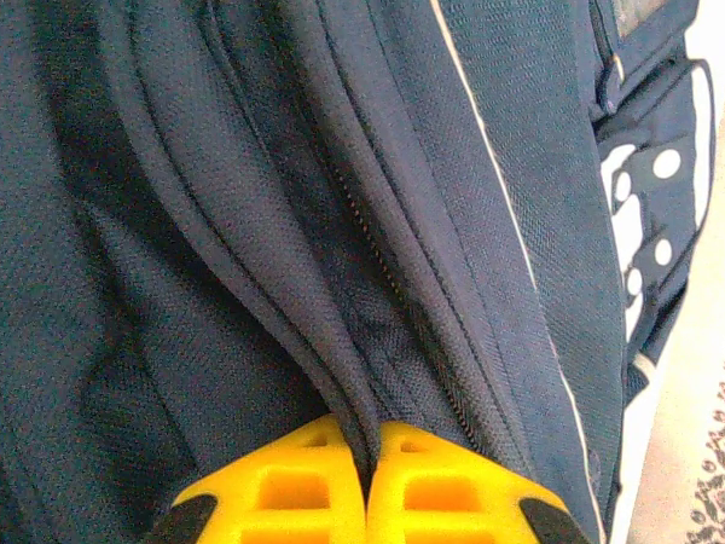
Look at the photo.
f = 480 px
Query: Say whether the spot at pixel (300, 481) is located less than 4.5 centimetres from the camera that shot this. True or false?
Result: False.
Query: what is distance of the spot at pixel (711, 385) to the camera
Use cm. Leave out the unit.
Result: 56.4
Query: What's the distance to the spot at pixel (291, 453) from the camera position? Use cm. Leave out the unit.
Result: 7.6
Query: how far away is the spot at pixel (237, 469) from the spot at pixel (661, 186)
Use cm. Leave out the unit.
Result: 30.1
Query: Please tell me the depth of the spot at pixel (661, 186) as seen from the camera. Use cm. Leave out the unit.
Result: 28.3
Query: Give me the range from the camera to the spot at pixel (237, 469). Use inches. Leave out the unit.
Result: 2.8
